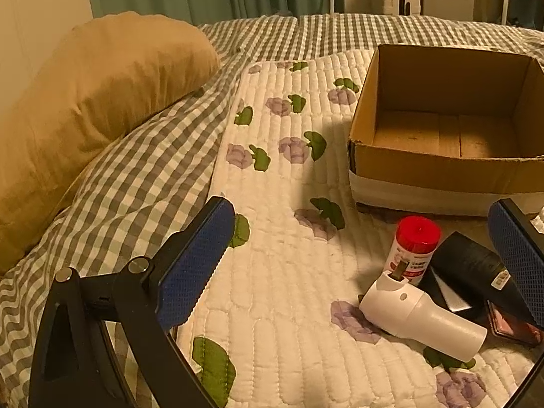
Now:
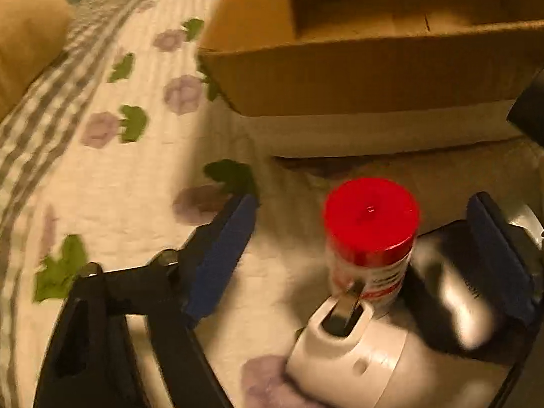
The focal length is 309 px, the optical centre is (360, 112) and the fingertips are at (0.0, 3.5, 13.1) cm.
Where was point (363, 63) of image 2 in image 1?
[426, 164]
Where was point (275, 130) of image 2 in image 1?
[366, 187]
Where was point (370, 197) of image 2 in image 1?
[418, 223]
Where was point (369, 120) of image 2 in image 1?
[419, 192]
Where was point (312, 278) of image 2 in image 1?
[370, 271]
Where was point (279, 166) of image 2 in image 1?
[356, 210]
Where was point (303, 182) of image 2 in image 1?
[369, 221]
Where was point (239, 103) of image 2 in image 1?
[358, 168]
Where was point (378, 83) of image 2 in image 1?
[430, 174]
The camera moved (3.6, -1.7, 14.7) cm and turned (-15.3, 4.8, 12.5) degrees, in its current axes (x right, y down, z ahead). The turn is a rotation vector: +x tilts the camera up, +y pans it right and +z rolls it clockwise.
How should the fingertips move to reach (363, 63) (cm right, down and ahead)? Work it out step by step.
Match in image 1: (426, 164)
Lens distortion: too large to triangulate
Depth ≈ 11.8 cm
Right of the camera = (x - centre x) × depth / focal length = (363 - 360) × 11.8 / 309 = 0.1 cm
Down from the camera = (y - centre y) × depth / focal length = (63 - 112) × 11.8 / 309 = -1.9 cm
From the fingertips = (right, down, depth) - fingertips = (0.1, -1.9, 11.8) - (0.0, 3.5, 13.1) = (0.1, -5.4, -1.3) cm
If I closed now, would that point be between the fingertips? no
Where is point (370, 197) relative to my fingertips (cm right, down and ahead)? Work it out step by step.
Match in image 1: (418, 223)
Lens distortion: too large to triangulate
Depth ≈ 11.4 cm
Right of the camera = (x - centre x) × depth / focal length = (370 - 360) × 11.4 / 309 = 0.4 cm
Down from the camera = (y - centre y) × depth / focal length = (197 - 112) × 11.4 / 309 = 3.1 cm
From the fingertips = (right, down, depth) - fingertips = (0.4, 3.1, 11.4) - (0.0, 3.5, 13.1) = (0.4, -0.4, -1.7) cm
If I closed now, would that point be between the fingertips? yes
